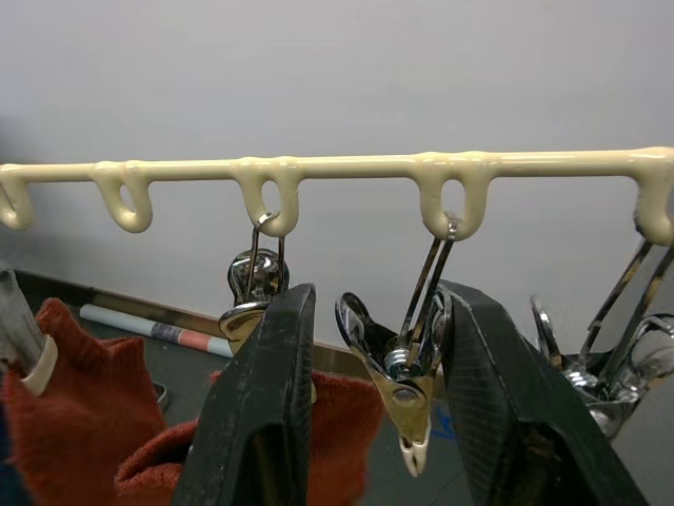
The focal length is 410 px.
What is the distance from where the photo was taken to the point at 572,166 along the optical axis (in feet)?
0.25

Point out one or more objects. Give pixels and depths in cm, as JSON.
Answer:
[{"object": "free metal clip", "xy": [405, 384], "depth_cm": 10.0}, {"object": "red sock", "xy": [95, 423], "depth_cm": 15.6}]

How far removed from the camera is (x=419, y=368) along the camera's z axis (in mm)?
100

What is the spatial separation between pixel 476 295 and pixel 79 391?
15.5 centimetres

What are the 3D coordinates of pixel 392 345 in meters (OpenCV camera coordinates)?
(0.014, 0.024, 0.103)

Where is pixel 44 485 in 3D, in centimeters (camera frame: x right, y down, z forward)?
(-9.9, 7.9, 13.6)

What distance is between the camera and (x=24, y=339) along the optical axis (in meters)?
0.14

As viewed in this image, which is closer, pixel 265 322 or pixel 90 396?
pixel 265 322

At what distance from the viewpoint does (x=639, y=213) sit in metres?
0.07

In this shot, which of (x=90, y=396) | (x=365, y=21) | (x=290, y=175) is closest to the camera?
(x=290, y=175)

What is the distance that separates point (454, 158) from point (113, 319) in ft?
4.32

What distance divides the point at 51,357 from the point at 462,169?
0.15 metres

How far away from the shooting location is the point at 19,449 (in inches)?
5.15

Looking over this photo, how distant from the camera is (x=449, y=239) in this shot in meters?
0.07

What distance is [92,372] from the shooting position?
0.17 m

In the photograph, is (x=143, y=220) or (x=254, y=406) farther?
(x=143, y=220)

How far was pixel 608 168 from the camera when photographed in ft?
0.24
